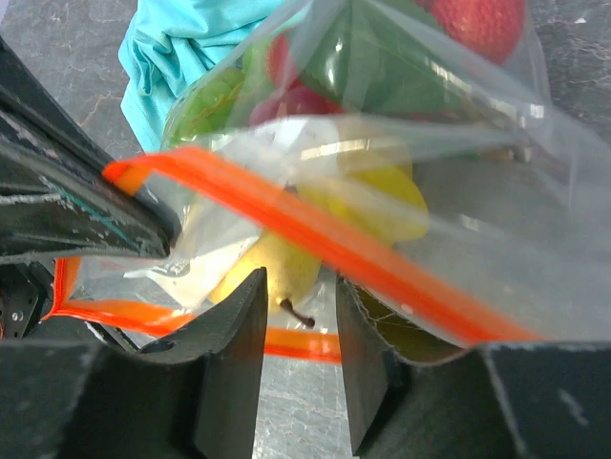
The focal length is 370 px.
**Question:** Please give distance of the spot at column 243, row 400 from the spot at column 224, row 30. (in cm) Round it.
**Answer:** ~27 cm.

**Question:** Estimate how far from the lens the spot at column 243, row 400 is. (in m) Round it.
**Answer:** ~0.09 m.

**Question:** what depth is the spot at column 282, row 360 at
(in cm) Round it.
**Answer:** ~25 cm.

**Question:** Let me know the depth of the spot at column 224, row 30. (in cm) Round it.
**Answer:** ~28 cm.

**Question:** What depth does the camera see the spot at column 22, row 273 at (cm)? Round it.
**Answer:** ~39 cm.

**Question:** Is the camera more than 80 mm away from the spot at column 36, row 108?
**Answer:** Yes.

